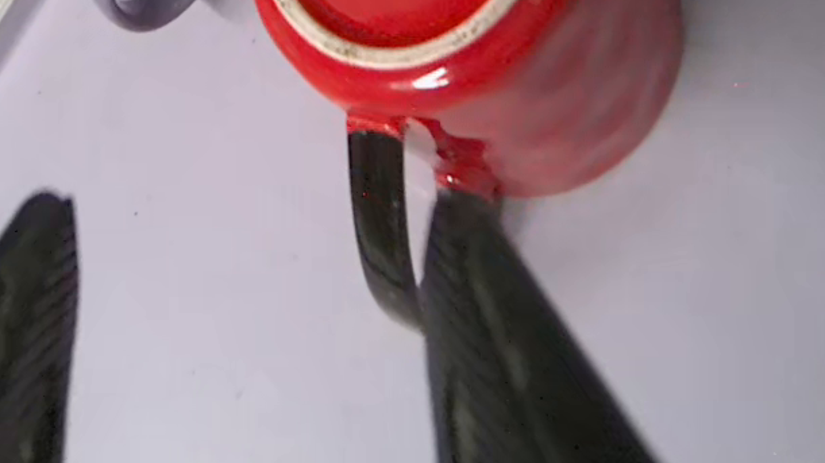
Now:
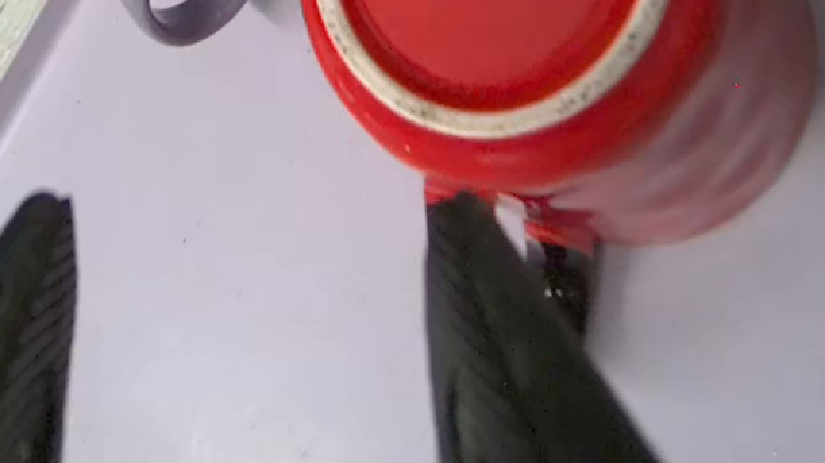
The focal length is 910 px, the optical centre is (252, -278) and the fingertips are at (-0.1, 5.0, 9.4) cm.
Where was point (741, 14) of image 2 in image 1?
out of view
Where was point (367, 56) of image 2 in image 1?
[301, 8]
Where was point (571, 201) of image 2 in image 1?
[464, 128]
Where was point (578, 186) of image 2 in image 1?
[468, 111]
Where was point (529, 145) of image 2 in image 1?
[428, 73]
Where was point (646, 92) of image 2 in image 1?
[522, 29]
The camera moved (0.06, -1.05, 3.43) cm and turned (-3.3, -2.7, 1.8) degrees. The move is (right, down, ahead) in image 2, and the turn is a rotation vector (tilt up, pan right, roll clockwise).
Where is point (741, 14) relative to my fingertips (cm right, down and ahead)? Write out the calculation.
In image 1: out of view, so can't triangulate
Estimated depth: about 15.0 cm
Right of the camera: about 8.1 cm
Down from the camera: about 4.5 cm
Offset = (right, down, depth) - fingertips = (8.1, 4.5, 15.0) - (-0.1, 5.0, 9.4) = (8.2, -0.5, 5.6) cm
If I closed now, would that point be between the fingertips? no
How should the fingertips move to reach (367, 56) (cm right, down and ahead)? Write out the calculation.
In image 1: (301, 8)
Lens distortion: small
Without the rotation = (301, 8) rotated by (3.3, 2.7, -1.8) degrees = (351, -50)
Shift in y = -50 - 56 = -106 px
Pixels from centre = -50 - (-278) = 228 px
Depth = (focal length * move down - pixels from centre * move ahead) / shift = (910 * (-1.05) - 228 * 3.43) / (-106) = (-955.5 - 782.04) / (-106) = -1737.54 / (-106) = 16.4 cm
Right of the camera: about 2.1 cm
Down from the camera: about 5.6 cm
Offset = (right, down, depth) - fingertips = (2.1, 5.6, 16.4) - (-0.1, 5.0, 9.4) = (2.2, 0.6, 7.0) cm
If I closed now, would that point be between the fingertips? no
